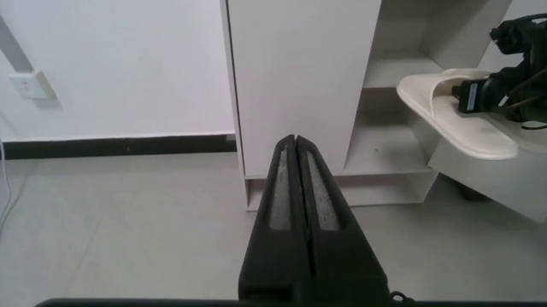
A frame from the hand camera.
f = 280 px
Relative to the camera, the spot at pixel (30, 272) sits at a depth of 636 millimetres.
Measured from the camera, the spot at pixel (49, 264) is 648 millimetres away.
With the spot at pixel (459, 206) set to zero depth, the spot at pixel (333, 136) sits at -187 millimetres.
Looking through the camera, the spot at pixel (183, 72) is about 747 millimetres away.
